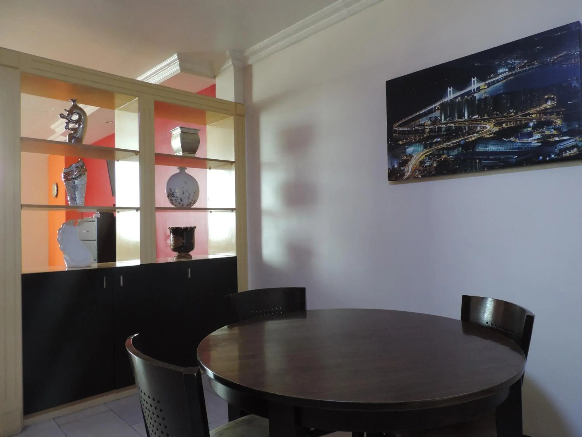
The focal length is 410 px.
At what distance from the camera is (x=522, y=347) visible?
1.36 meters

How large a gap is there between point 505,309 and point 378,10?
206cm

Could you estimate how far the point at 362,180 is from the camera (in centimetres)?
280

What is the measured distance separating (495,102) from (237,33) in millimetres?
2035

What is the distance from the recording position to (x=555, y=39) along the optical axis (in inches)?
76.2

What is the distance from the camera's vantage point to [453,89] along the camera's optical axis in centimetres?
231

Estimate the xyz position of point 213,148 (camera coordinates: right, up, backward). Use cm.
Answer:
(-72, 64, -381)

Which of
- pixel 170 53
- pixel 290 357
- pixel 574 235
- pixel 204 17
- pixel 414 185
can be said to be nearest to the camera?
pixel 290 357

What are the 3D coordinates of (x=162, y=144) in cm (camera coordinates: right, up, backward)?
(-142, 82, -459)

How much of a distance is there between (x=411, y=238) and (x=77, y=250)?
2.17m

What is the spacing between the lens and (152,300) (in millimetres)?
2918

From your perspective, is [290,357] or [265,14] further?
[265,14]

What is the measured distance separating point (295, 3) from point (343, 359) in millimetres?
2516

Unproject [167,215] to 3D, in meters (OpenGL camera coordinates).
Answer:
(-1.32, 0.03, -4.43)

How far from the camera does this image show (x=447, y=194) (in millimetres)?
2363

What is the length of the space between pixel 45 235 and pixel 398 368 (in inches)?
306

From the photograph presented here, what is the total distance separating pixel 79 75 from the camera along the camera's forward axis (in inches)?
106

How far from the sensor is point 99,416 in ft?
8.26

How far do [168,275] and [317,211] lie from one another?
3.89ft

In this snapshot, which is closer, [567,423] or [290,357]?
[290,357]

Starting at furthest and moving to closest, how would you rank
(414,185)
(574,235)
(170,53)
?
(170,53) > (414,185) > (574,235)

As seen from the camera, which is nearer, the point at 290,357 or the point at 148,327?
the point at 290,357

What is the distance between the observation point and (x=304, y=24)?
3.08 metres
